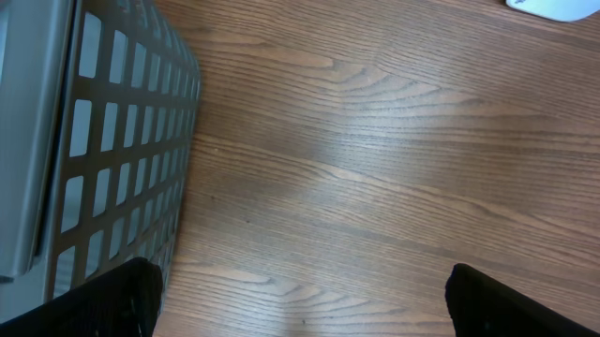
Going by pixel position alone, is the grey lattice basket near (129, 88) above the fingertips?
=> yes
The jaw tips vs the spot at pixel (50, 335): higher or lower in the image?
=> higher
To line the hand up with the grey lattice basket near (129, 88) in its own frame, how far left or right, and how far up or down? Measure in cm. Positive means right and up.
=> (-9.7, 3.8)
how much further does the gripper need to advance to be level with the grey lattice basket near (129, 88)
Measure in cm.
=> 10.4
